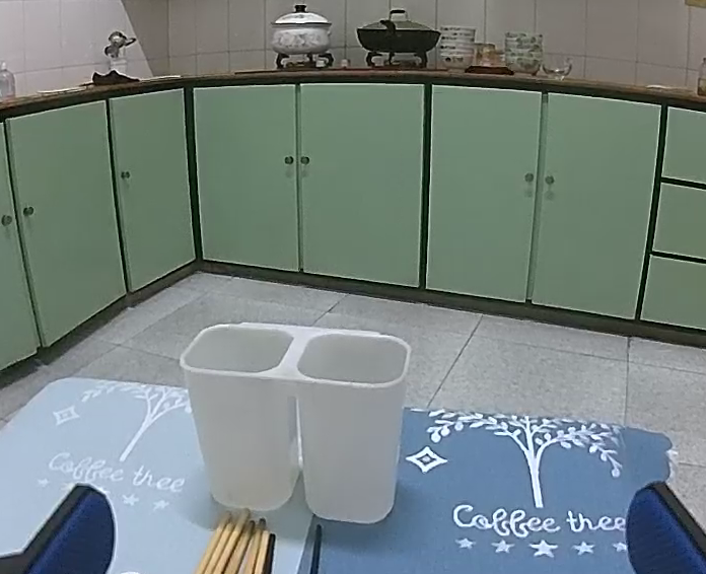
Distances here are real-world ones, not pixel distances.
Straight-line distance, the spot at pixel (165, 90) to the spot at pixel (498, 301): 1.4 metres.
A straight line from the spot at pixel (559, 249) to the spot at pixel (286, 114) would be 1.0 metres long.
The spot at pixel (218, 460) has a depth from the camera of 0.4 metres.
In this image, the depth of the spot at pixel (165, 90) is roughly 2.1 metres.
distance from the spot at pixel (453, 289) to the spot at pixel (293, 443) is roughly 1.7 metres
